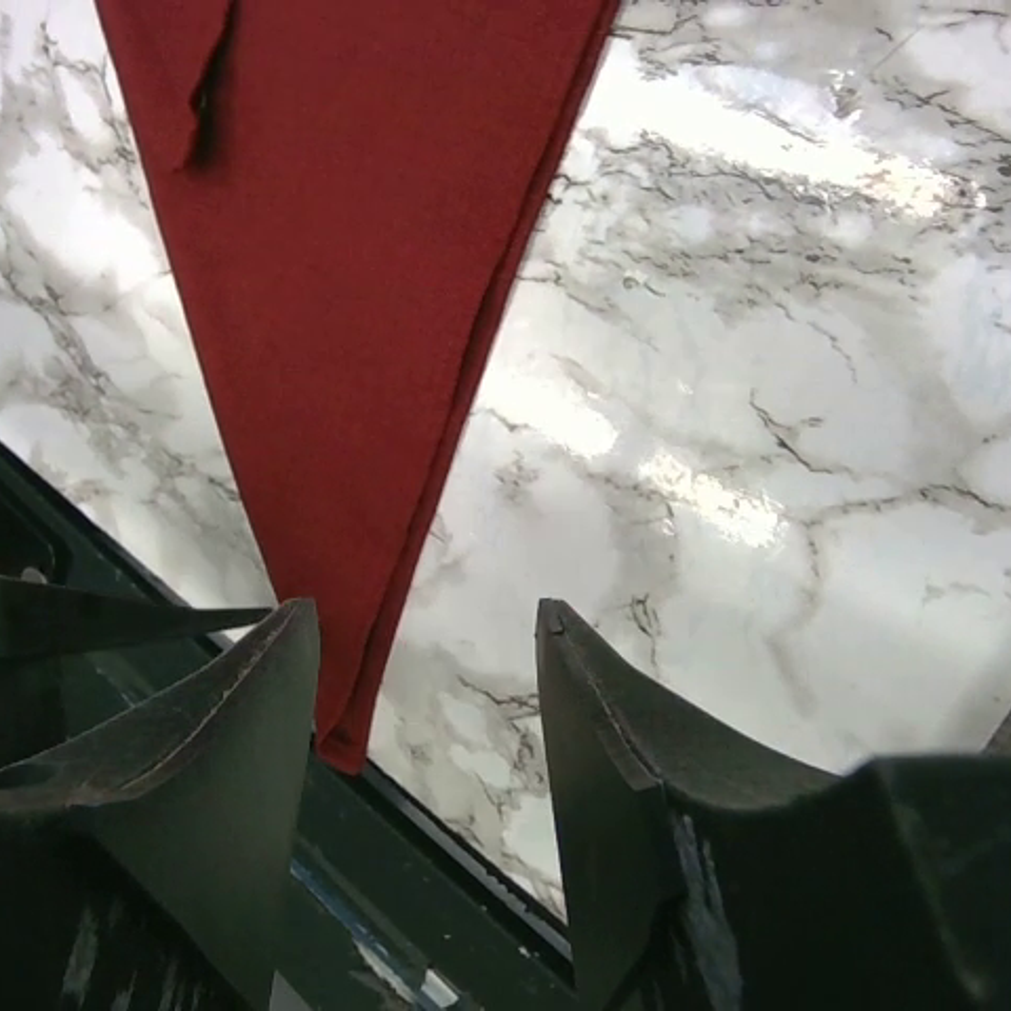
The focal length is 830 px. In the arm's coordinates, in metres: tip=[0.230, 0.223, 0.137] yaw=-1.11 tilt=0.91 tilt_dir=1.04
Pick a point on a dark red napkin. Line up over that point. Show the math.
Dark red napkin: pixel (352, 156)
Spot straight below the gripper: (677, 520)
Offset right in the picture ≈ -0.119 m
Offset up in the picture ≈ 0.123 m
Picture right, in the arm's axes = (cos(yaw), sin(yaw)) = (cos(-1.11), sin(-1.11)) = (0.445, -0.896)
Picture up, in the arm's axes = (-sin(yaw), cos(yaw)) = (0.896, 0.445)
Move = offset right * picture right + offset up * picture up = -0.119 * (0.445, -0.896) + 0.123 * (0.896, 0.445) = (0.057, 0.161) m
Target = tip + move = (0.230, 0.223) + (0.057, 0.161) = (0.287, 0.384) m
Length of the move = sqrt(0.057^2 + 0.161^2) = 0.171 m
Lined up to begin with (within 0.02 m)? 0.171 >= 0.02, so no
